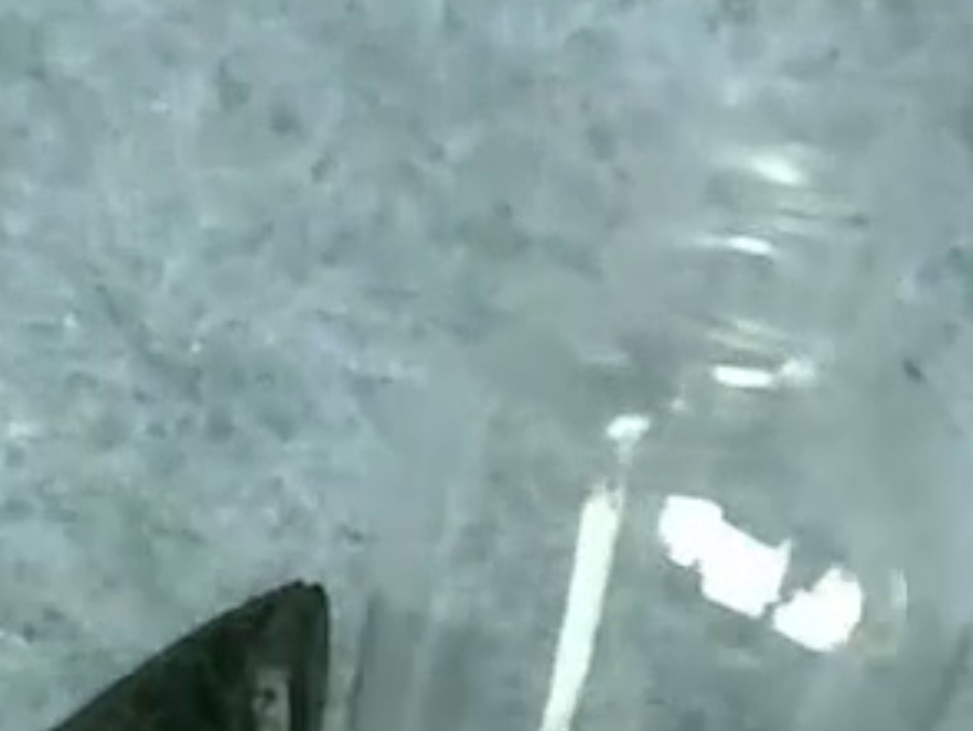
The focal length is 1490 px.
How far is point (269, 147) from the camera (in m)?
0.116
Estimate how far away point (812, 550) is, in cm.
12.8
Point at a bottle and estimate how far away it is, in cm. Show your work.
Pixel: (660, 653)
Endpoints: (364, 603), (933, 725)
Apparent size = sqrt((933 - 364)^2 + (725 - 603)^2) = 582 px
Real size: about 5.4 cm
Depth = focal length * real size / apparent size = 1490 * 5.4 / 582 = 13.8 cm
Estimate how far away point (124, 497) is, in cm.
12.9
